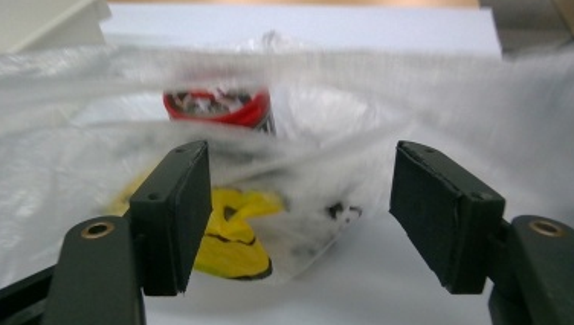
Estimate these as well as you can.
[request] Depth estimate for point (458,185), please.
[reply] 74mm.
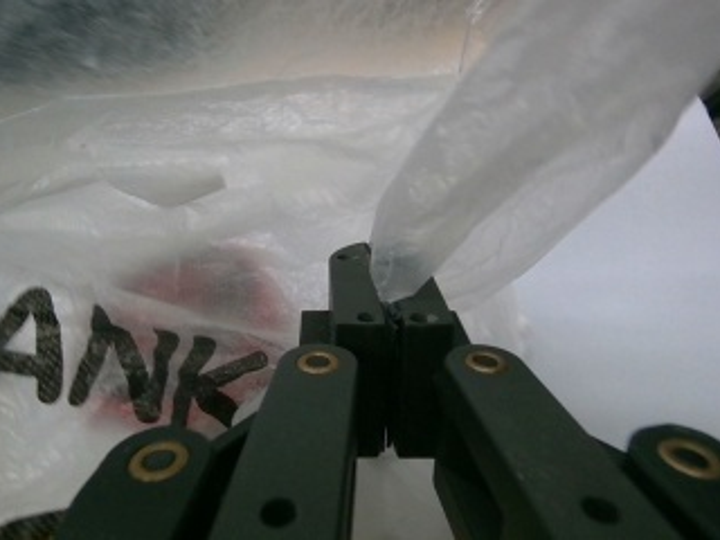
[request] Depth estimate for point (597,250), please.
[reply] 216mm.
